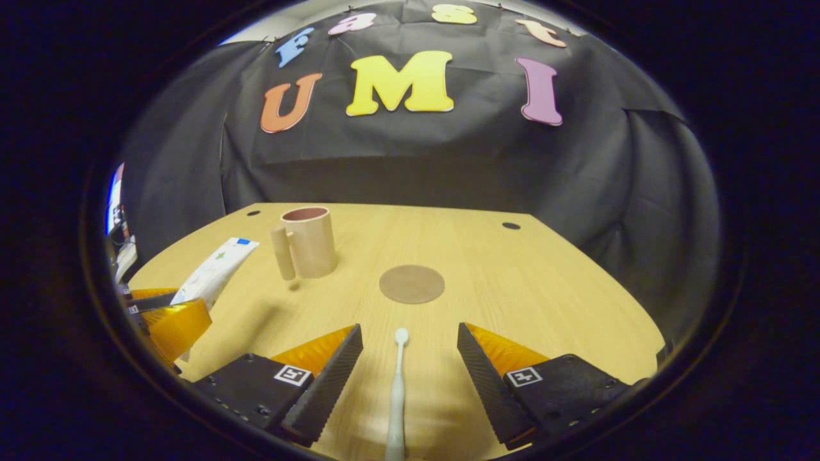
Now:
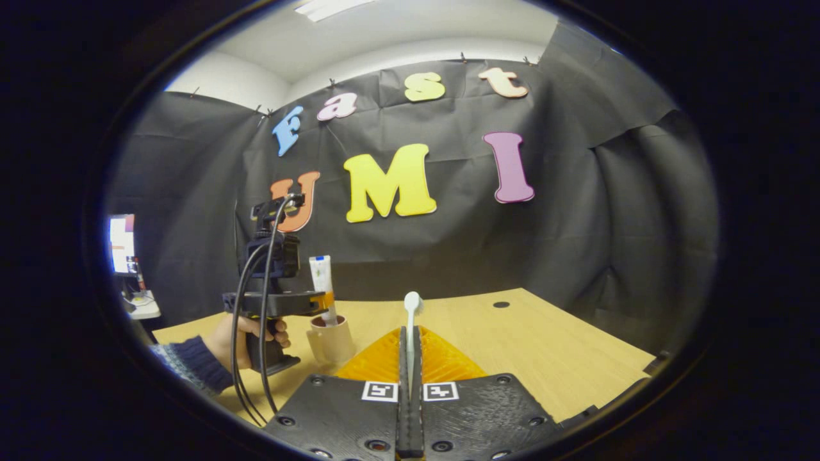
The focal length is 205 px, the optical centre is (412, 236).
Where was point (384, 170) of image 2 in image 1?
[397, 69]
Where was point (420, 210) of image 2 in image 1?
[434, 107]
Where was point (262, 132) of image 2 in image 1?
[265, 53]
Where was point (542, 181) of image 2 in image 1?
[572, 115]
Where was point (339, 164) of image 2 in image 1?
[346, 65]
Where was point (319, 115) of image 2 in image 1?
[330, 31]
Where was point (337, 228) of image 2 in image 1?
[335, 124]
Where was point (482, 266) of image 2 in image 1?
[493, 180]
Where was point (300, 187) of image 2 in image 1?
[297, 88]
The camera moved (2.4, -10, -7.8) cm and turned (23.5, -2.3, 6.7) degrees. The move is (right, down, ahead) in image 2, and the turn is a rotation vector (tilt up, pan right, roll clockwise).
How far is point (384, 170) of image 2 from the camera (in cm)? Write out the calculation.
Same point in image 1: (397, 69)
Lens distortion: too large to triangulate
Estimated depth ≈ 76.0 cm
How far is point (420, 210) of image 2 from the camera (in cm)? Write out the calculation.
Same point in image 1: (434, 107)
Lens distortion: too large to triangulate
Estimated depth ≈ 72.6 cm
